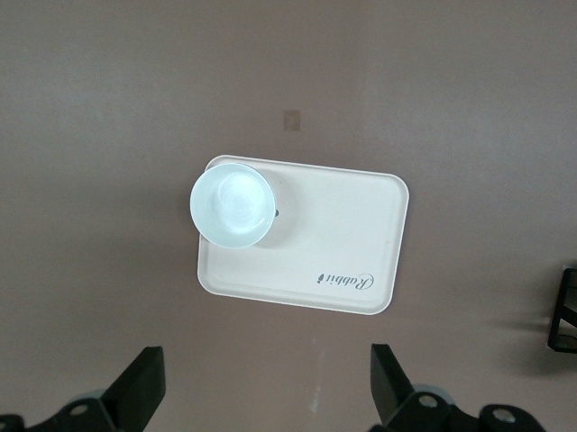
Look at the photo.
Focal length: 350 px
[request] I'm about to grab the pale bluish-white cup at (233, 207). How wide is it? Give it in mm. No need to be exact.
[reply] 118
